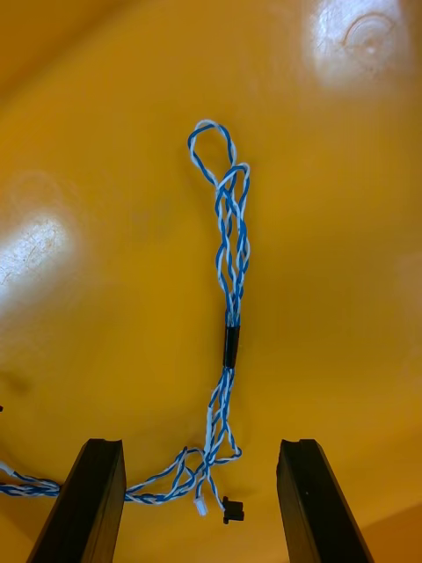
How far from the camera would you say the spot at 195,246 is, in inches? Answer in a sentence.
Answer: Measured from the camera, the spot at 195,246 is 5.5 in away.
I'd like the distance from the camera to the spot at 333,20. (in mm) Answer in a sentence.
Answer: Relative to the camera, the spot at 333,20 sits at a depth of 116 mm.
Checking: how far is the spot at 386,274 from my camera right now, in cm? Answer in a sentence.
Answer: From where the picture was taken, the spot at 386,274 is about 14.4 cm away.
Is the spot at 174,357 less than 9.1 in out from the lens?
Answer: Yes
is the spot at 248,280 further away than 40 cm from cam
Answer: No
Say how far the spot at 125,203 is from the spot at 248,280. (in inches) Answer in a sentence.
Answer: The 3D distance between the spot at 125,203 and the spot at 248,280 comes to 2.3 in.
